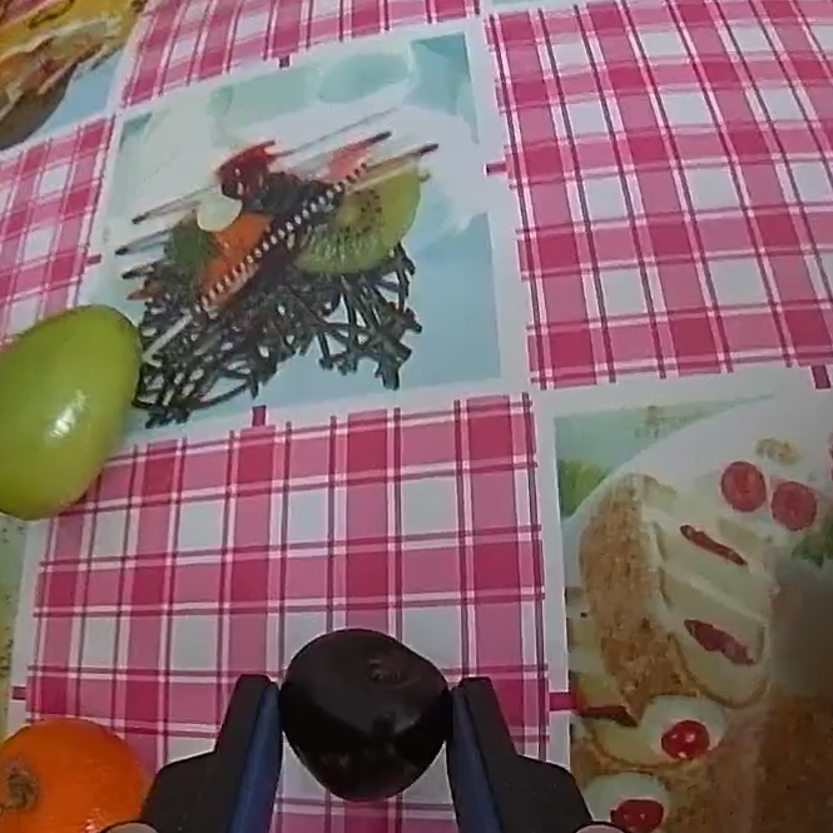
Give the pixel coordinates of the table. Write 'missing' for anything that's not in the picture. x=718, y=189
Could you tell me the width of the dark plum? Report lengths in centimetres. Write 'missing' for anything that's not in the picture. approx. 2.8 centimetres
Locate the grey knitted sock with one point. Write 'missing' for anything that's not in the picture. missing
